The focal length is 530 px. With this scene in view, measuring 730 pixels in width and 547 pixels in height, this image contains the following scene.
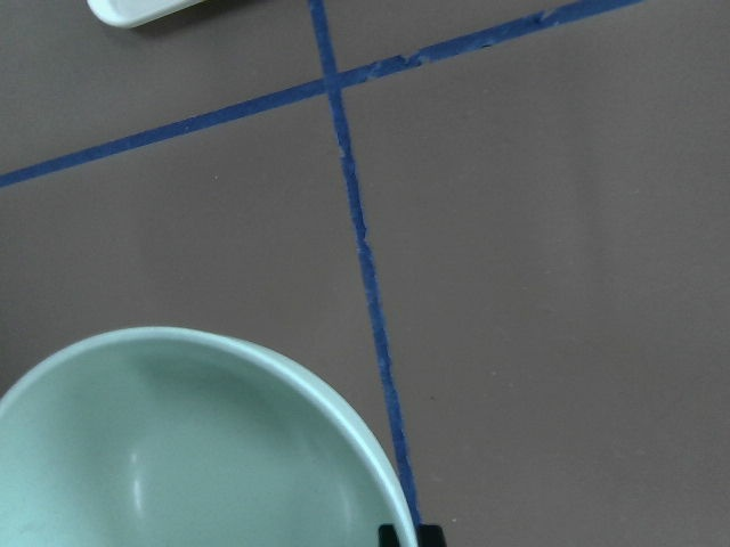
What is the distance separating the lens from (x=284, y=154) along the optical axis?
0.360m

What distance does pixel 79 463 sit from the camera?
0.192 meters

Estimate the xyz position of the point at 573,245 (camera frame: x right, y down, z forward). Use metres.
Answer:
(0.122, -0.015, 0.310)

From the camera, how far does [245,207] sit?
0.374 meters

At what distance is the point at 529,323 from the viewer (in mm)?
323

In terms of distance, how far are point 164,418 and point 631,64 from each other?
29.5cm

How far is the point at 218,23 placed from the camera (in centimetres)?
36.5

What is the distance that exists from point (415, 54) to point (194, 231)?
20.0 cm

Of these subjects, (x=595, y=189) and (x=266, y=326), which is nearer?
(x=595, y=189)

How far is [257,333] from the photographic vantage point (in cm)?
38.2

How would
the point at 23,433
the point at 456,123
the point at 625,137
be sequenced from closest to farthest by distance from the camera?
the point at 23,433 < the point at 625,137 < the point at 456,123

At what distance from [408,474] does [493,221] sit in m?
0.178

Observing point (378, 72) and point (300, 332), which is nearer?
point (378, 72)

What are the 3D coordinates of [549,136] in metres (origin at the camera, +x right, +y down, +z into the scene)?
(0.107, -0.079, 0.308)

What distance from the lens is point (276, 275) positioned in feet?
1.221

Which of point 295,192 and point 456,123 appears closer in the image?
point 456,123

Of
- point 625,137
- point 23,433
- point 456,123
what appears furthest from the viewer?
point 456,123

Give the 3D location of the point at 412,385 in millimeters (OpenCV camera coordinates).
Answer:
(30, 76, 350)

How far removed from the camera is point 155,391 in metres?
0.193

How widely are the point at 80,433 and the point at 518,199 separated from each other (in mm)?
254

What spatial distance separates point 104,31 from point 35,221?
164 mm

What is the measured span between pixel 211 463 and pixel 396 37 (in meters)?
0.266

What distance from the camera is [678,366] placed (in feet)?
0.984
